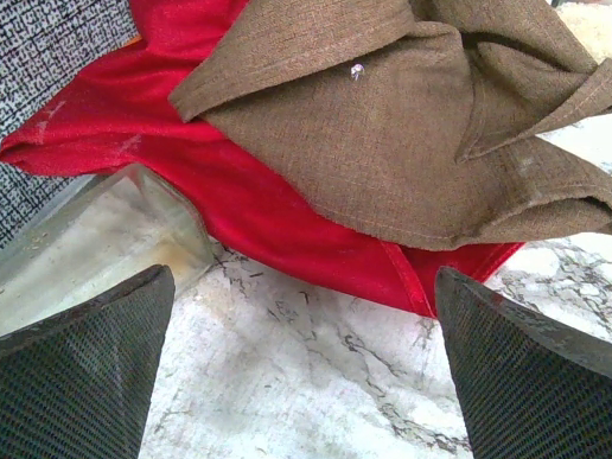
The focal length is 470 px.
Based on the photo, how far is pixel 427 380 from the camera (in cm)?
21.8

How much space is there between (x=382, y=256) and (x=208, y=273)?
0.09 meters

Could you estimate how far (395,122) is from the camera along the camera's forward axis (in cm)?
24.7

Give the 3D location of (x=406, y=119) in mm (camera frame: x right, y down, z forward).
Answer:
(55, -61, 254)

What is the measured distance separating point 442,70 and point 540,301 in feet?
0.46

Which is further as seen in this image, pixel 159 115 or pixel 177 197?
pixel 159 115

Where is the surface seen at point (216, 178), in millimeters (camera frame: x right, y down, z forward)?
(-48, -27, 249)

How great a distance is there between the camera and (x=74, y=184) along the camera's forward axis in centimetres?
34.3

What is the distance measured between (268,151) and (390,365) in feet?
0.42

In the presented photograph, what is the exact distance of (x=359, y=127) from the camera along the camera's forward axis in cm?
23.9

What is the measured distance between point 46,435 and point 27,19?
0.29 meters

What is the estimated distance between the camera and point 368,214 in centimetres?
24.0

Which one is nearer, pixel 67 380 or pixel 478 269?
pixel 67 380

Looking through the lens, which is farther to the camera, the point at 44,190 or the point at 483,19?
the point at 44,190

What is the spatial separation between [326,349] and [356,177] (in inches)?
3.43

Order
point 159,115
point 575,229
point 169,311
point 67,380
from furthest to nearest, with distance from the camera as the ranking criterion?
point 159,115
point 575,229
point 169,311
point 67,380

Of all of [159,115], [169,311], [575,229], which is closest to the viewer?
[169,311]

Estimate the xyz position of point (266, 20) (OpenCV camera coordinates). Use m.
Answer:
(-0.018, -0.096, 0.210)

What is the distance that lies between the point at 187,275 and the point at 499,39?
0.700 ft

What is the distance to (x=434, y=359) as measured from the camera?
224 mm

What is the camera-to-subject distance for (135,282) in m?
0.12

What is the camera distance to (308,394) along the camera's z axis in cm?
21.4

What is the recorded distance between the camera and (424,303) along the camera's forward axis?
8.74 inches
